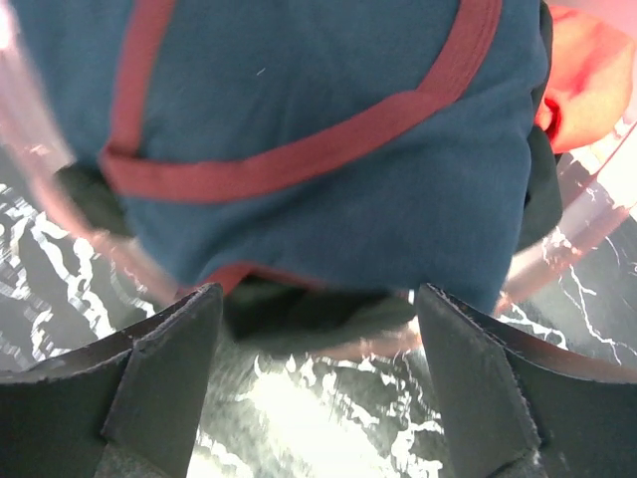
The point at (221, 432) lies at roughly 33.6 cm from the camera.
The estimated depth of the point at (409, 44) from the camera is 16.1 cm.
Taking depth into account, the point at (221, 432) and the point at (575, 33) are 39.3 cm apart.
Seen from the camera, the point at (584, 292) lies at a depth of 30.3 cm.
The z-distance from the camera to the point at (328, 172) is 15.8 cm.
